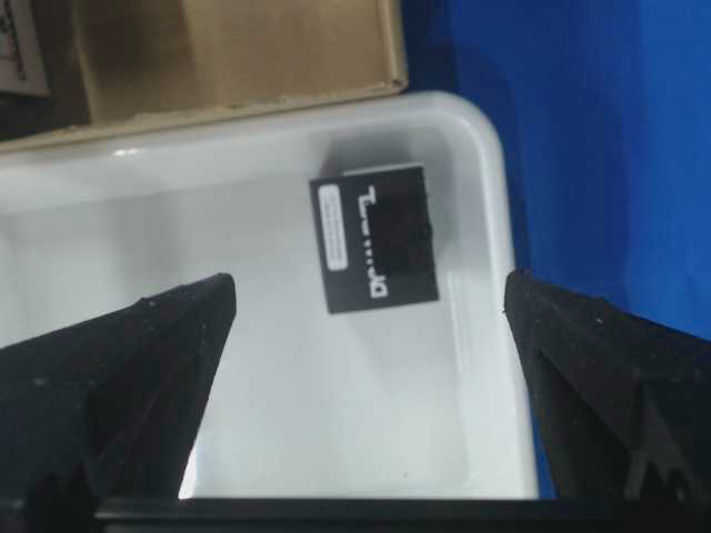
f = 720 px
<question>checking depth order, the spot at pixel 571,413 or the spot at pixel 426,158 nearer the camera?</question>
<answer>The spot at pixel 571,413</answer>
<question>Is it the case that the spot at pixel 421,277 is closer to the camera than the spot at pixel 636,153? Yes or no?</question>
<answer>Yes</answer>
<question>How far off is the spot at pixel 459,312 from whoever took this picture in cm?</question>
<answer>Roughly 35 cm</answer>
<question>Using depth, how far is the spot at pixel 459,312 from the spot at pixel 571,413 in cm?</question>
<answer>Roughly 23 cm</answer>
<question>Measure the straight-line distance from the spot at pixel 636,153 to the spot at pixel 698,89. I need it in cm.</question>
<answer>Roughly 4 cm</answer>
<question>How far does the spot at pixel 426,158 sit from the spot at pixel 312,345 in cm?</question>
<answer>Roughly 11 cm</answer>
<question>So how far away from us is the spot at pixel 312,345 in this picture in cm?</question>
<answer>Roughly 36 cm</answer>
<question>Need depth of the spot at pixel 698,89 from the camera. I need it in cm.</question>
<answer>Roughly 34 cm</answer>
